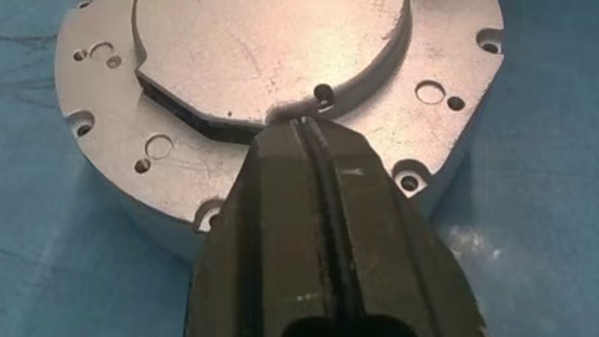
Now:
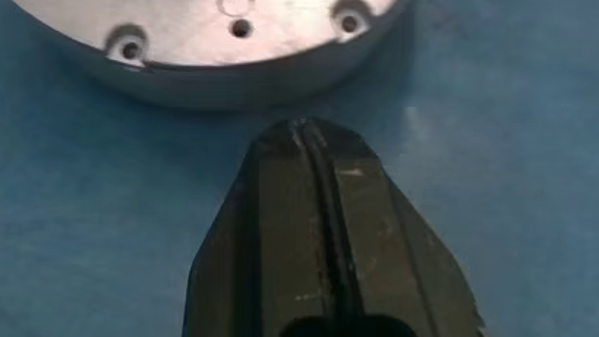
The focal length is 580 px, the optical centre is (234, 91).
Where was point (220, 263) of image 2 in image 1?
on the gripper
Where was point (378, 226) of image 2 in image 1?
on the gripper
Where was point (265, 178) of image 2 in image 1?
on the gripper
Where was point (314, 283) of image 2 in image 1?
on the gripper
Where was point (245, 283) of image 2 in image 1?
on the gripper
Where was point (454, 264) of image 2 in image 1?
on the gripper
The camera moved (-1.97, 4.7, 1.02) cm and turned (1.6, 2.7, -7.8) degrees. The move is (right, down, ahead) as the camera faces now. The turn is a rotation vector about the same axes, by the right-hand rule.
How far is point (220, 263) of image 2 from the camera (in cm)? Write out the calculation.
Match in image 1: it moves with the camera, so can't triangulate
Estimated depth ≈ 7.1 cm
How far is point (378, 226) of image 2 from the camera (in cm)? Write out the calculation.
Match in image 1: it moves with the camera, so can't triangulate
Estimated depth ≈ 6.6 cm
